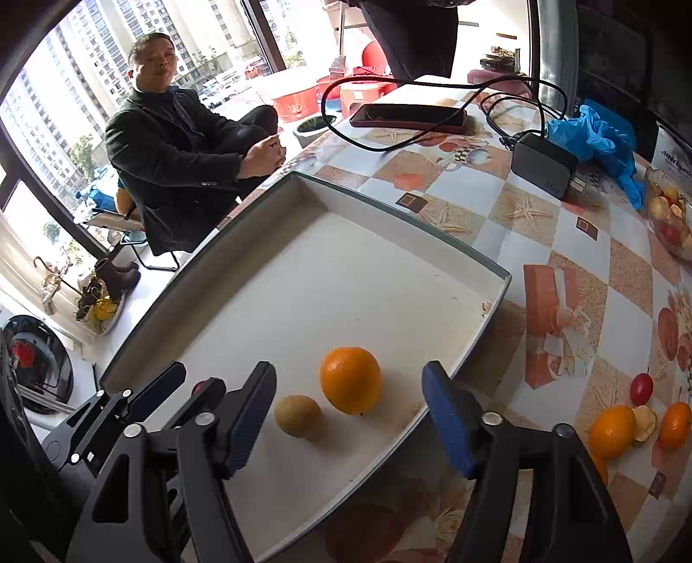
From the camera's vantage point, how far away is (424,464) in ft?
0.408

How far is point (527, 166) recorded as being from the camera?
0.645 feet

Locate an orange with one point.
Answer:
(350, 380)

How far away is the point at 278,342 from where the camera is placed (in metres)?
0.181

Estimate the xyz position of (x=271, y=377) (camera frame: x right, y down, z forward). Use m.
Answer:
(-0.032, 0.034, 0.106)

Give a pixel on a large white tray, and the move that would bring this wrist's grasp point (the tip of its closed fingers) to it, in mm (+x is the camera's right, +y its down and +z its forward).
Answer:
[346,277], offset (-3, -50, 66)

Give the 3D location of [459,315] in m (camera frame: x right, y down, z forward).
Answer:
(0.071, 0.012, 0.161)

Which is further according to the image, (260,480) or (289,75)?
(289,75)

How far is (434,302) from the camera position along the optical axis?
0.170m

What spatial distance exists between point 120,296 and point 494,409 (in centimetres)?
176.6

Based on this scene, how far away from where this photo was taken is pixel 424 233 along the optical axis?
0.168 meters

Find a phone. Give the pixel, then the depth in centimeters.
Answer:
[409, 116], 29.3 centimeters

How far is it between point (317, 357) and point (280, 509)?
10.5 cm

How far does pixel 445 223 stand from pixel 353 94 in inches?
54.51

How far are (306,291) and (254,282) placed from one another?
0.050m

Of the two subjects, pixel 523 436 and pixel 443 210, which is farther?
pixel 443 210

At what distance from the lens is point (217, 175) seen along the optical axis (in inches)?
22.77

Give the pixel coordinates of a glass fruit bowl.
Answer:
(671,217)

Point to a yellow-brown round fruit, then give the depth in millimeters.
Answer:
[297,416], 130 millimeters

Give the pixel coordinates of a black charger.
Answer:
(543, 165)

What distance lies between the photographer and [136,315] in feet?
3.534

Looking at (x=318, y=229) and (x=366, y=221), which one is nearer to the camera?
(x=366, y=221)

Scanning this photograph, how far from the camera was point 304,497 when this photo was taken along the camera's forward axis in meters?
0.125
